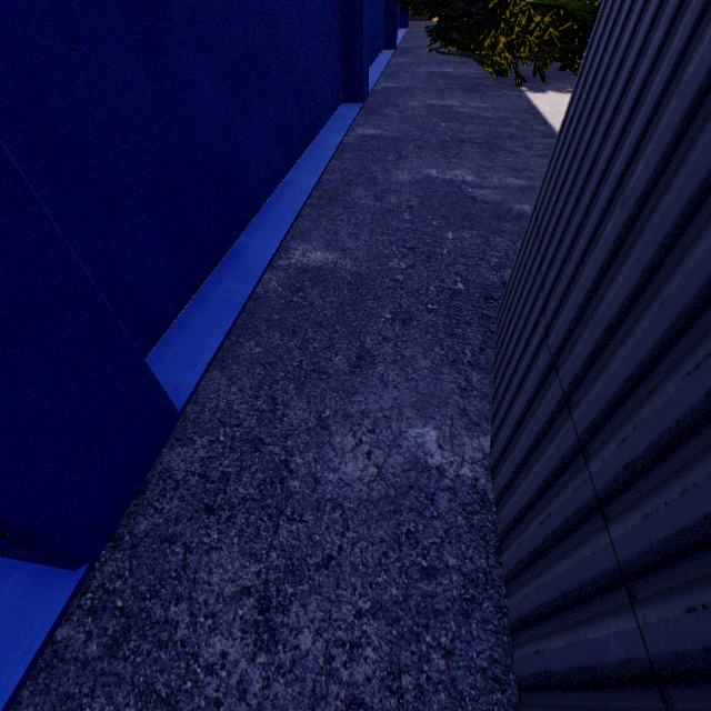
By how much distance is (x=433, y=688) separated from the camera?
4.82ft

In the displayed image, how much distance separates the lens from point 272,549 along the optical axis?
6.06 ft

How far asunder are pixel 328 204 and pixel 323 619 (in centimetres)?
447

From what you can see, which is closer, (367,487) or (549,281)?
(549,281)

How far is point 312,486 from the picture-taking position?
2.07 meters

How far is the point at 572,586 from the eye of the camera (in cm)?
112

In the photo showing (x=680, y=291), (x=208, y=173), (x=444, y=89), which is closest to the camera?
(x=680, y=291)

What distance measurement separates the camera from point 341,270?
11.9 ft

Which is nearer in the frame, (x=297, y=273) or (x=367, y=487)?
(x=367, y=487)

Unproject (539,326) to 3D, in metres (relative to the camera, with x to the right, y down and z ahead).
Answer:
(0.86, -0.14, 1.65)

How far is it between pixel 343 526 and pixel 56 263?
5.92 ft

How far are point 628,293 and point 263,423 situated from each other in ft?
6.74

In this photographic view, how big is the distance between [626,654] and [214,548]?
1731 millimetres

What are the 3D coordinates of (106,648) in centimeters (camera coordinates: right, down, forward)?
(-111, 130, 158)

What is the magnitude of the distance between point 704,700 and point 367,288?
3.09 m

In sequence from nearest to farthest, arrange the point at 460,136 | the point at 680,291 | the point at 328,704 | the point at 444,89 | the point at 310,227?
the point at 680,291
the point at 328,704
the point at 310,227
the point at 460,136
the point at 444,89

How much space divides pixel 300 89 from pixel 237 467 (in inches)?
234

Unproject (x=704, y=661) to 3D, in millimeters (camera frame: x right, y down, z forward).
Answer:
(644, 564, 655)

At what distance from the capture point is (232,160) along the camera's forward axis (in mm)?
3754

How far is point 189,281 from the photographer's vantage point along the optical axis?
10.5 feet

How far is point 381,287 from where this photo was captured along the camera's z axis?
342 cm

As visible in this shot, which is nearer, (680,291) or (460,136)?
(680,291)

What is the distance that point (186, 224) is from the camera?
3.08 meters
